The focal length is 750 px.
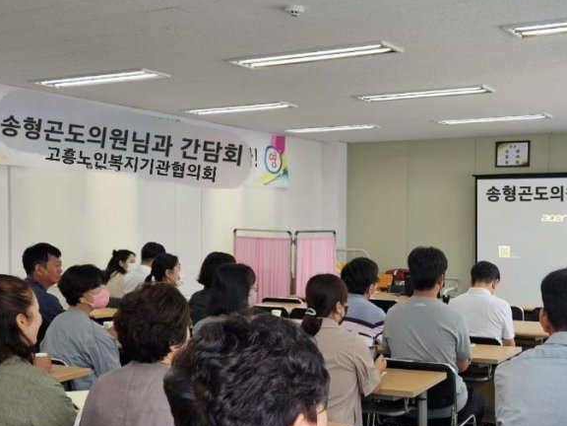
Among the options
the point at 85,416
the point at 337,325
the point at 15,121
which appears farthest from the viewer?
the point at 15,121

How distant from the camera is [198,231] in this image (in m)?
9.63

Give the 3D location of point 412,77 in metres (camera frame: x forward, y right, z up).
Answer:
(6.36, 1.12, 1.16)

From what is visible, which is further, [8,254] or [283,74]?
[8,254]

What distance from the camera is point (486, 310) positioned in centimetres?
497

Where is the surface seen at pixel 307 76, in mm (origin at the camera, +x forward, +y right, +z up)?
(6448, 221, 1161)

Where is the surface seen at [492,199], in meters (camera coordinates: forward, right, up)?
(10.27, 2.96, 0.19)

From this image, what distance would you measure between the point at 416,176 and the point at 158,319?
9141 millimetres

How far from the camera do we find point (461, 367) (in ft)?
13.8

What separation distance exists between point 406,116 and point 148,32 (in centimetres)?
418

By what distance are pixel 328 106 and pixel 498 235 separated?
3668 millimetres

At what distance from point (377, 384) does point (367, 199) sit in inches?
328

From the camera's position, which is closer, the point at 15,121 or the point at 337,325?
the point at 337,325

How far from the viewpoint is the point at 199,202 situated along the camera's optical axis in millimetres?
9657

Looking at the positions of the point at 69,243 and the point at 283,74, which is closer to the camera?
the point at 283,74

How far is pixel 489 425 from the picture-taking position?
5.09 metres

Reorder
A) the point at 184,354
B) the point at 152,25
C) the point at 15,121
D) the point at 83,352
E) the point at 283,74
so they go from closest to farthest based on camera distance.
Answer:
the point at 184,354 → the point at 83,352 → the point at 152,25 → the point at 283,74 → the point at 15,121

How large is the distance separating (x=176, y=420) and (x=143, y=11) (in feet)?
12.8

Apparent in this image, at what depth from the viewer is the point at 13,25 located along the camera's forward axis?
205 inches

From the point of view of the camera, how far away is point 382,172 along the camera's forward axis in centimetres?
1150

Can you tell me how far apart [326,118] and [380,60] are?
320 centimetres

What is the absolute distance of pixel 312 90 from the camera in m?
7.09

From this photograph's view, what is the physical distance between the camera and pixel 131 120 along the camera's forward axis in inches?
338
